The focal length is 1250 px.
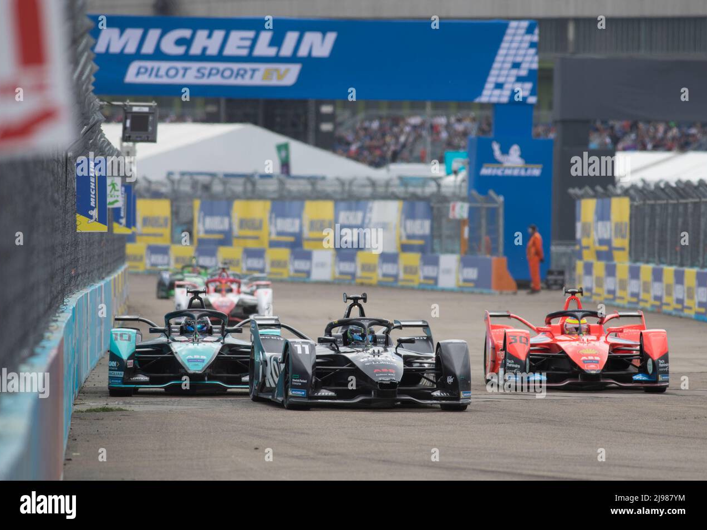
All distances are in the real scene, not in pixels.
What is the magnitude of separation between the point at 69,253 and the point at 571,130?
22.8 m

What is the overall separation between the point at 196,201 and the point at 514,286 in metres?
12.8

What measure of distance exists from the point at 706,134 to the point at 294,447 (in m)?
46.4

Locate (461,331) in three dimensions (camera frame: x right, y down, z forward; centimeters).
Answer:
(175, 108, 2025)

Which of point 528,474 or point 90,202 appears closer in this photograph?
point 528,474

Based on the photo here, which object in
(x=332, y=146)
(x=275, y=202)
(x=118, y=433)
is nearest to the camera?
(x=118, y=433)

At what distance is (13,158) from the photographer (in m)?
4.18

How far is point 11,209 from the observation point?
174 inches

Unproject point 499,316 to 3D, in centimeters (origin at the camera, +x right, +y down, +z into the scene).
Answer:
(148, 52, 1271)

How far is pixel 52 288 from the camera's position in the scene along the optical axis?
7835mm

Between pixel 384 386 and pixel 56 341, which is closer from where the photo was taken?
pixel 56 341

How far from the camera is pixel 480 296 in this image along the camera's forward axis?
30.5 meters

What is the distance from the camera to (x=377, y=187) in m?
37.5

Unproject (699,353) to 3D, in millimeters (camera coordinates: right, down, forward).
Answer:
(4747, 1213, 17206)

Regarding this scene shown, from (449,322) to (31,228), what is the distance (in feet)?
55.9

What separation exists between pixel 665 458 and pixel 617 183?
76.0 feet

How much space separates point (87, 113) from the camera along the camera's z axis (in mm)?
10819

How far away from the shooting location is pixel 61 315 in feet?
27.9

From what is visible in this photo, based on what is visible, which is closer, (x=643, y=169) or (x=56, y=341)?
(x=56, y=341)

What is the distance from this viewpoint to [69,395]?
8.98 metres

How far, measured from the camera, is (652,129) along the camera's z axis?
176 feet

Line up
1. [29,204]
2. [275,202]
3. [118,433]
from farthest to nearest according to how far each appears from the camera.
[275,202], [118,433], [29,204]

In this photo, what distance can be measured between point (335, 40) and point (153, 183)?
14.7 meters
